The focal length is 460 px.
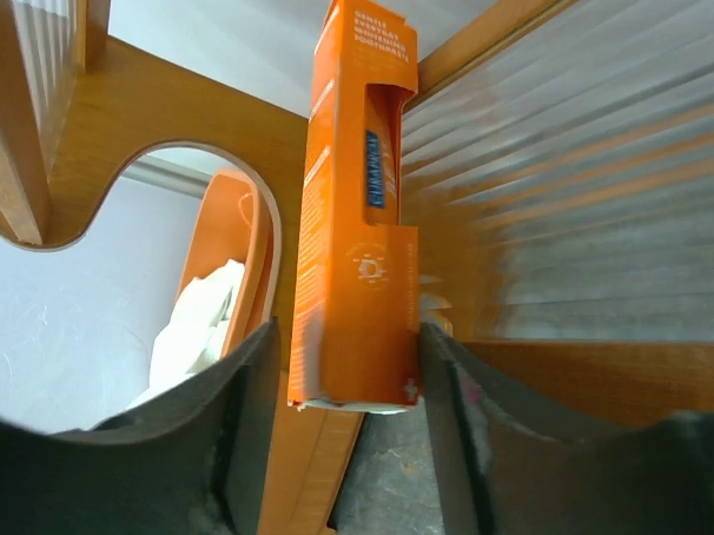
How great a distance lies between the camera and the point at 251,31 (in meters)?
0.288

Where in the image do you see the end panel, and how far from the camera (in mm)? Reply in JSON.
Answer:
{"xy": [159, 138], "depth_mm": 230}

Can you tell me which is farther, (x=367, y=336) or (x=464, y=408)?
(x=367, y=336)

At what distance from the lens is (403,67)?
0.177 m

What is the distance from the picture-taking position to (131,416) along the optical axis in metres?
0.077

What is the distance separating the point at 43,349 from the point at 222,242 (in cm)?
24.1

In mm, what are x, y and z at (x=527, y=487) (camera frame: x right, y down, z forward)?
(21, 27, 57)

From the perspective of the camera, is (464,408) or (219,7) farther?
(219,7)

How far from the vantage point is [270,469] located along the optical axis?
0.386m

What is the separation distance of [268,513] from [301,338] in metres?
0.320

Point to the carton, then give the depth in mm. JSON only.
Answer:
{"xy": [352, 209], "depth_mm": 153}

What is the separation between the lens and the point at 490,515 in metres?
0.071

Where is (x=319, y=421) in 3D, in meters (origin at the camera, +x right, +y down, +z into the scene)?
(-0.032, 0.134, 0.401)

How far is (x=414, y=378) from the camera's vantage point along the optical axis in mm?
142

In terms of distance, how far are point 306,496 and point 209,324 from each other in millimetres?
212

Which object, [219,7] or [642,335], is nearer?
[642,335]

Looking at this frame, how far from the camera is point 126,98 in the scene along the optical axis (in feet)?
0.739

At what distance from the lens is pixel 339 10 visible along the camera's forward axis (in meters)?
0.175

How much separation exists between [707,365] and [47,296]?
24.54 inches
